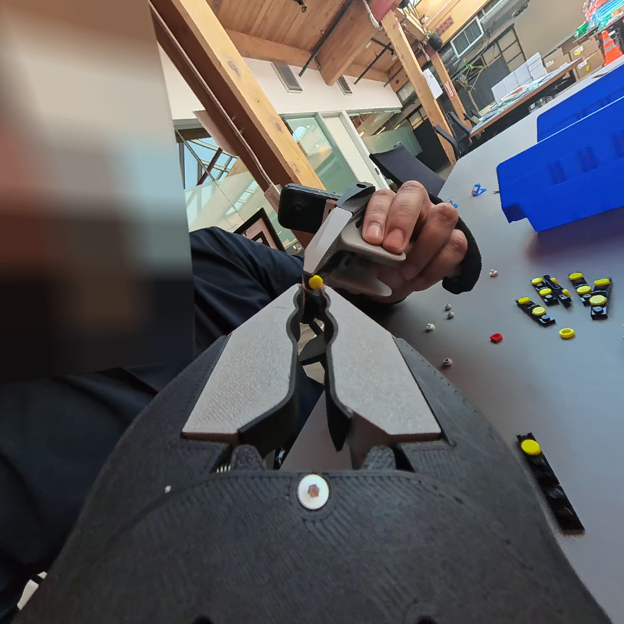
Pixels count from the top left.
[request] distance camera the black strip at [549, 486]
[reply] 13.0 centimetres
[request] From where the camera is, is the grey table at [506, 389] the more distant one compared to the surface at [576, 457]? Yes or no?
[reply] Yes
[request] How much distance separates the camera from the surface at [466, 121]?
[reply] 486.4 centimetres
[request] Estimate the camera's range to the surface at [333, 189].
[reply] 454.3 centimetres
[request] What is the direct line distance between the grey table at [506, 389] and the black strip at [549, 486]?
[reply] 6.8 centimetres
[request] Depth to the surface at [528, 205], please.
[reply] 31.2 centimetres
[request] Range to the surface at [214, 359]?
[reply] 8.5 centimetres
